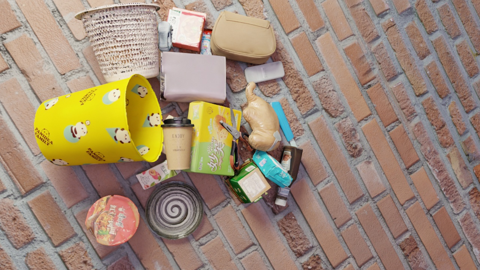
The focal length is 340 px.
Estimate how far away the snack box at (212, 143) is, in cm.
104.4
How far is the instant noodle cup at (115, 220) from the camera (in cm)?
98.0
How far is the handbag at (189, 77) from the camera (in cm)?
104.8
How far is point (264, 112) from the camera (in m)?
1.059
